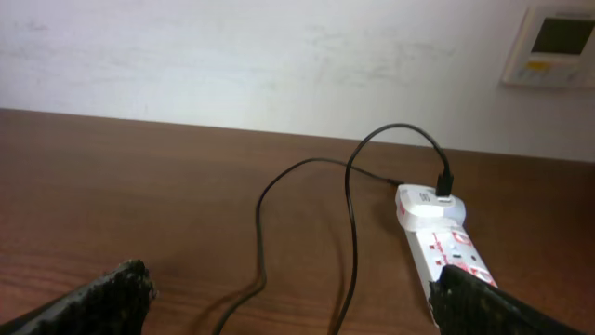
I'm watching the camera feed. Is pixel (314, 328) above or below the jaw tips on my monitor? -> below
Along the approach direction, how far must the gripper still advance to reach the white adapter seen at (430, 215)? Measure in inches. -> 8.3 in
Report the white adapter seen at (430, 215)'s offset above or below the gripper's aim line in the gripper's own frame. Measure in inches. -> down 4.6 in
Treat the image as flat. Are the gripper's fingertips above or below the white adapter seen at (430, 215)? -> below
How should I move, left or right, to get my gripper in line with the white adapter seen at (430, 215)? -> right
